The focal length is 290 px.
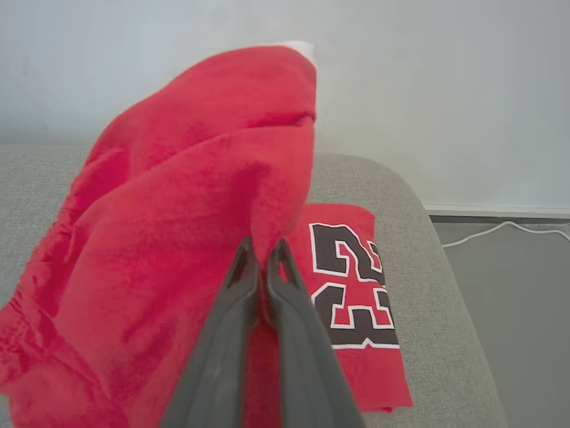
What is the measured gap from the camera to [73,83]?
1.123 feet

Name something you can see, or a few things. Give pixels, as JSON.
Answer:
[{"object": "white skirting strip", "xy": [522, 211]}, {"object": "smooth grey floor", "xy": [534, 321]}]

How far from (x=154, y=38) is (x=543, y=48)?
489 mm

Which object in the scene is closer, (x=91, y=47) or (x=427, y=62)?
(x=91, y=47)

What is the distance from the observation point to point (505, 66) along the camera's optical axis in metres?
0.39

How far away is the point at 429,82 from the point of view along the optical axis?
15.90 inches

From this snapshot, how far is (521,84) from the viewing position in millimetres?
413

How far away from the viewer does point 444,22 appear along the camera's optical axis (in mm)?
340

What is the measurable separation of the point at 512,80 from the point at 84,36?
1.787 ft

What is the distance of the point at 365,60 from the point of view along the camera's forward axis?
0.37 m

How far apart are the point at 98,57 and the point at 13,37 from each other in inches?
3.31

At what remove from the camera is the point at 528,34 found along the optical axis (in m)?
0.36

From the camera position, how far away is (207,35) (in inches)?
12.77

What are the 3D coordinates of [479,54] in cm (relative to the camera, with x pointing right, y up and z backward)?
(24.7, 20.3, -37.0)

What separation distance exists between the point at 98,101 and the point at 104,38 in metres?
0.09

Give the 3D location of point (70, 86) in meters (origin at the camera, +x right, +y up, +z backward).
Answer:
(-0.269, 0.160, -0.345)
